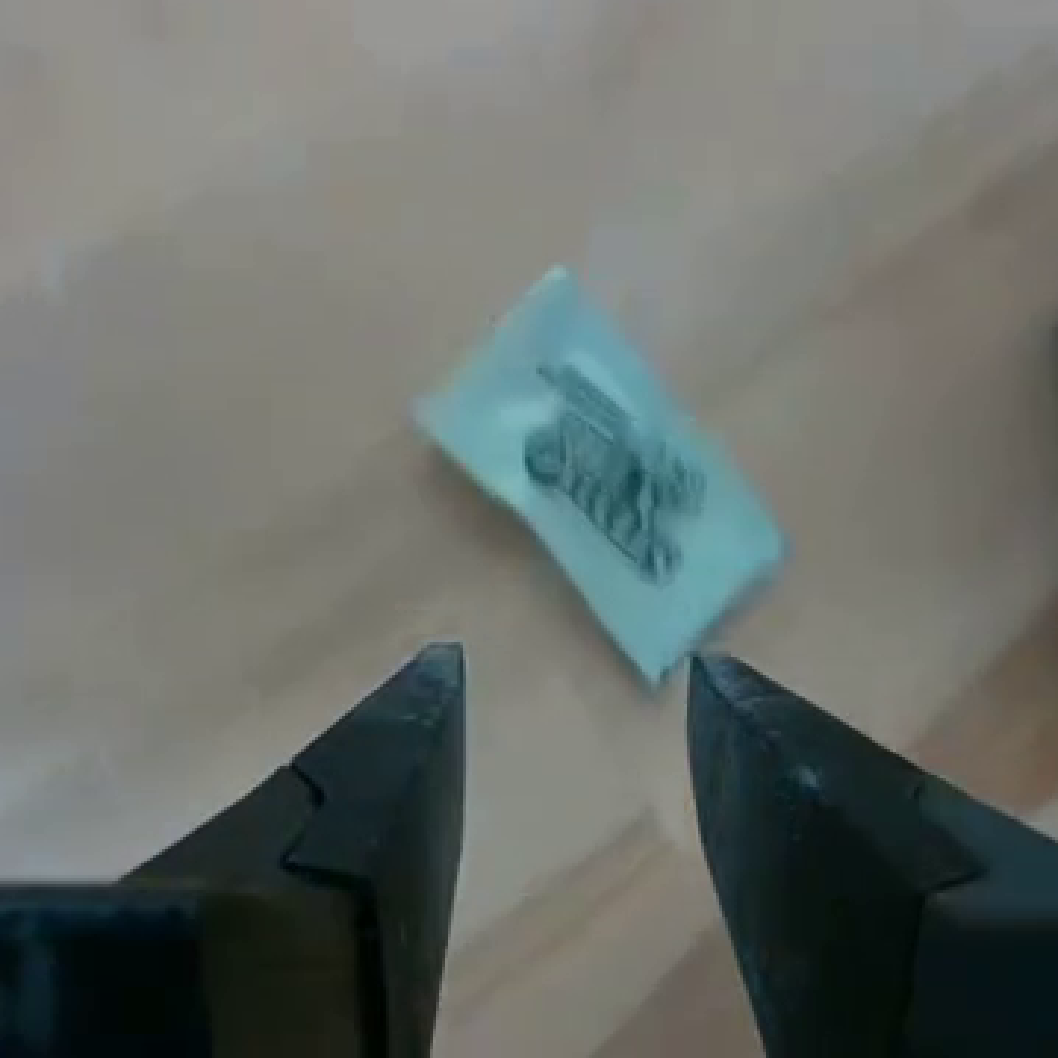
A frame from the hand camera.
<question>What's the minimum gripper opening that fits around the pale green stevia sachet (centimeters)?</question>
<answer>approx. 3.2 centimetres</answer>
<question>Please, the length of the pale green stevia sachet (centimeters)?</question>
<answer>approx. 6.1 centimetres</answer>
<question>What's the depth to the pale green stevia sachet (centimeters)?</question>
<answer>approx. 15.4 centimetres</answer>
